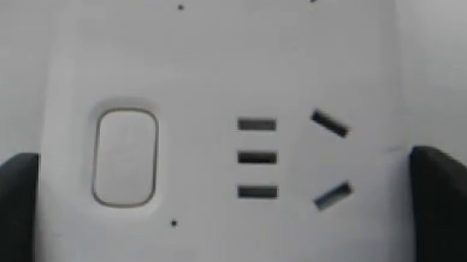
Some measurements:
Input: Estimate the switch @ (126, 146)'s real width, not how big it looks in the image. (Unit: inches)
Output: Roughly 0.4 inches
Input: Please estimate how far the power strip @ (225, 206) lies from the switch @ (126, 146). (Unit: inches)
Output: Roughly 0.8 inches
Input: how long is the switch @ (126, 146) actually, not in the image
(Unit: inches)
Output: Roughly 0.7 inches
